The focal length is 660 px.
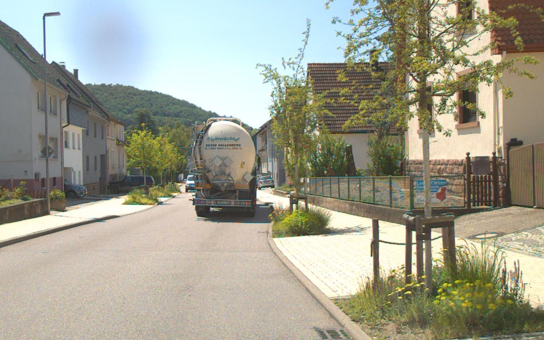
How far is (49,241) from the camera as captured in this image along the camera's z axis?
17.2 metres

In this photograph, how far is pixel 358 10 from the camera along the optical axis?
26.4 feet

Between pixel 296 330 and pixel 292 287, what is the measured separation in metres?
3.00

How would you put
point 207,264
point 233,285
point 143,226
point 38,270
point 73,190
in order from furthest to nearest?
point 73,190, point 143,226, point 207,264, point 38,270, point 233,285

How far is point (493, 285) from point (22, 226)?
55.5ft

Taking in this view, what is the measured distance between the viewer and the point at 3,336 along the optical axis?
6480 mm

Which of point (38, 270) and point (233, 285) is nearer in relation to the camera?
point (233, 285)

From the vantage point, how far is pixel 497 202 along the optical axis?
18.6 metres

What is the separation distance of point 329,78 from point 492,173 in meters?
31.4

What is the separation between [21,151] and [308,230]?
24.5 m

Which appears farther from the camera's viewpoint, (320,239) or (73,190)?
(73,190)

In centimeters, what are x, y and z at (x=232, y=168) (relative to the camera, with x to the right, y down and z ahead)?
(-153, -6, 2569)

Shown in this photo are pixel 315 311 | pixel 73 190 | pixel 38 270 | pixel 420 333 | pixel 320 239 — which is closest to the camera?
pixel 420 333

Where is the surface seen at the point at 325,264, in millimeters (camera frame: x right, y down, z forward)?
(973, 1628, 12117)

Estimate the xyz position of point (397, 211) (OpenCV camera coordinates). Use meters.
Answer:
(3.65, 1.14, 19.57)

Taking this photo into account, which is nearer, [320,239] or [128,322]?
[128,322]

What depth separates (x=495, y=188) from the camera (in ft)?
61.9

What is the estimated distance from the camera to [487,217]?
55.6 ft

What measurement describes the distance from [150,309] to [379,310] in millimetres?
2733

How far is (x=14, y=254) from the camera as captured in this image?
14.5 metres

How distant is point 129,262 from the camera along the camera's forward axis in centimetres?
1289

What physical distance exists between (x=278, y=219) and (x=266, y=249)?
603 cm

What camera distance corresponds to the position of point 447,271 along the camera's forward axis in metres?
7.85
